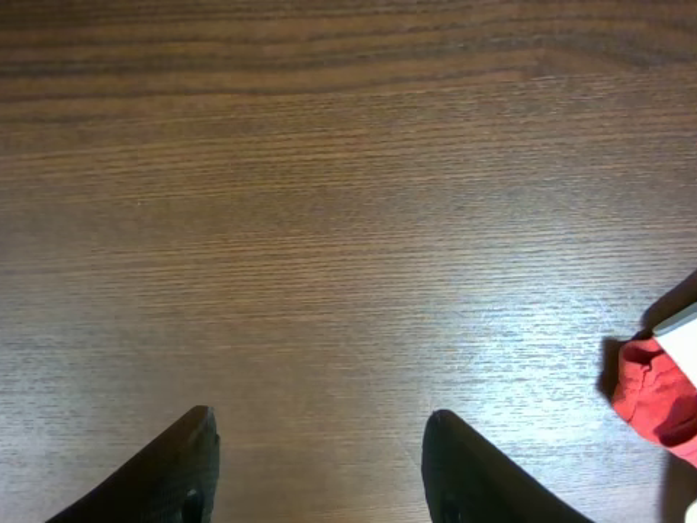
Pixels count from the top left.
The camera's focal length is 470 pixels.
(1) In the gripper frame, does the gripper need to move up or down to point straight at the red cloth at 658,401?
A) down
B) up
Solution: A) down
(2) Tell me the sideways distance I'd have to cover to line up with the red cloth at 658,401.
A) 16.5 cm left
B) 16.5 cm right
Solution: B) 16.5 cm right
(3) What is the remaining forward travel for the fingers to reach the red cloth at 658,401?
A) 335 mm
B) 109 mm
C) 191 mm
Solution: B) 109 mm
